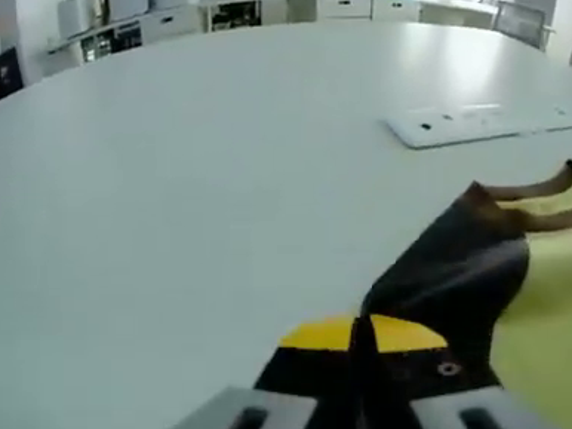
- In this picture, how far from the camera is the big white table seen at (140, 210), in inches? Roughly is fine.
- Approximately 8 inches.
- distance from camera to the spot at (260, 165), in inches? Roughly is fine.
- Close to 9 inches.
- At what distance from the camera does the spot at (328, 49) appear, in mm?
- That's 448 millimetres.
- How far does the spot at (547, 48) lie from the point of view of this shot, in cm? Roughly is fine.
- Looks like 244 centimetres.
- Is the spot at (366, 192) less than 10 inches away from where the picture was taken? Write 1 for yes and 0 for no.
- 1
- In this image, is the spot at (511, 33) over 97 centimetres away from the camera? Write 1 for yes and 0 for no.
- 1
